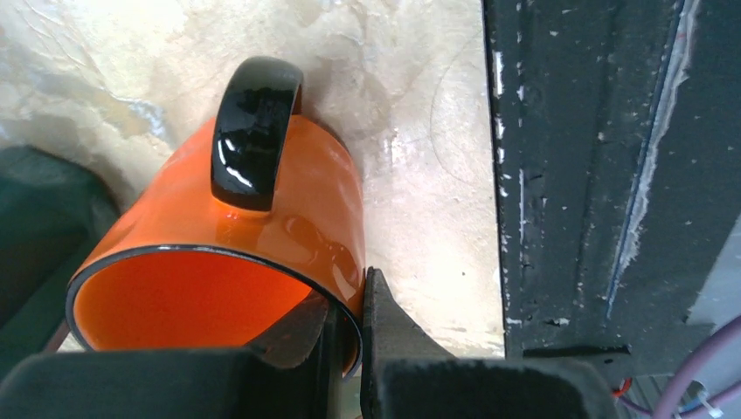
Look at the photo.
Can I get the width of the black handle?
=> 17 mm
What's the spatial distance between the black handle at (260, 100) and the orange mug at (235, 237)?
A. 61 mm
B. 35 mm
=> B
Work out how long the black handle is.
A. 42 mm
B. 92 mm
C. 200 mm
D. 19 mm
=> A
